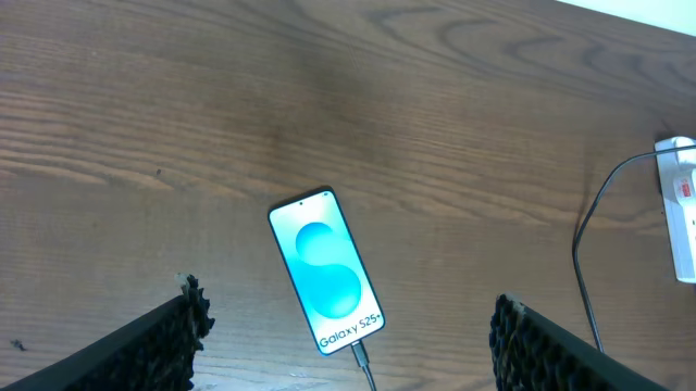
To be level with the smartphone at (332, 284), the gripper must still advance 9 inches.
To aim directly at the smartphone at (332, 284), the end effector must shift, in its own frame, down.
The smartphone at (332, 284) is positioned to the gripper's left.
